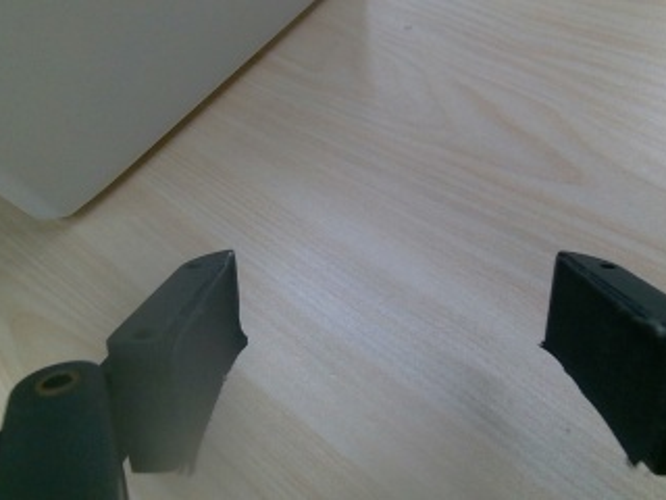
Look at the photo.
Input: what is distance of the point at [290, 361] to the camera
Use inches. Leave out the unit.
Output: 6.2
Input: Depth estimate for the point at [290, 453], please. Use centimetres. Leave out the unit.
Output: 14.5
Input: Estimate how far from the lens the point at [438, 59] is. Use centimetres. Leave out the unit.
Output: 21.2
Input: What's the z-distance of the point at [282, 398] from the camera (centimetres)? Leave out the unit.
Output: 15.3
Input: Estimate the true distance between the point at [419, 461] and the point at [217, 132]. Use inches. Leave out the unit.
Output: 6.4
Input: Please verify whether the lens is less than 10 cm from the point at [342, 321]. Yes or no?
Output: No.
